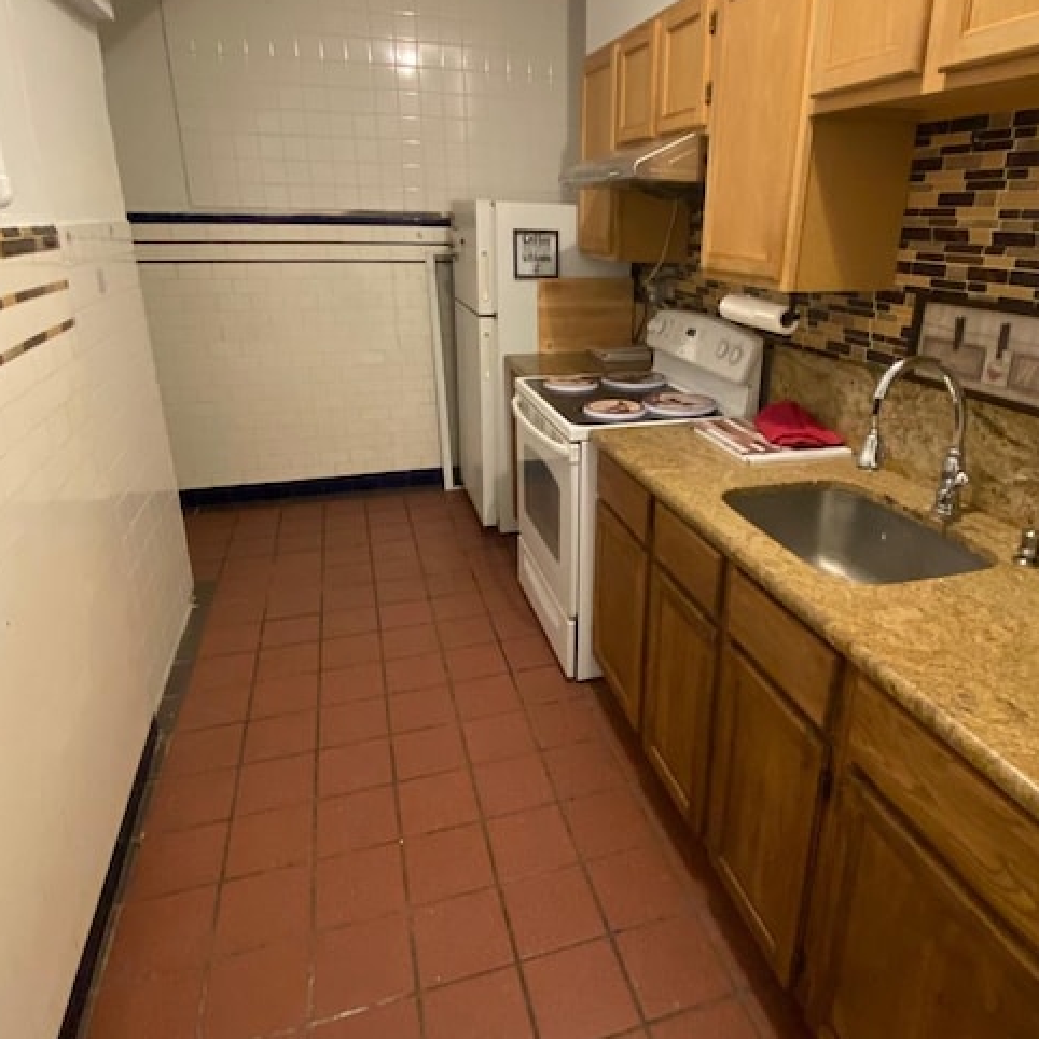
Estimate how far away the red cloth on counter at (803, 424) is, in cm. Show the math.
Edge pixels: (767, 403), (837, 448)
True size ~ 22.9 cm
Size in pixels = sqrt((837 - 767)**2 + (448 - 403)**2) = 83 px
Focal length ~ 740 px
Depth = focal length * true size / size in pixels = 740 * 22.9 / 83 = 204.2 cm
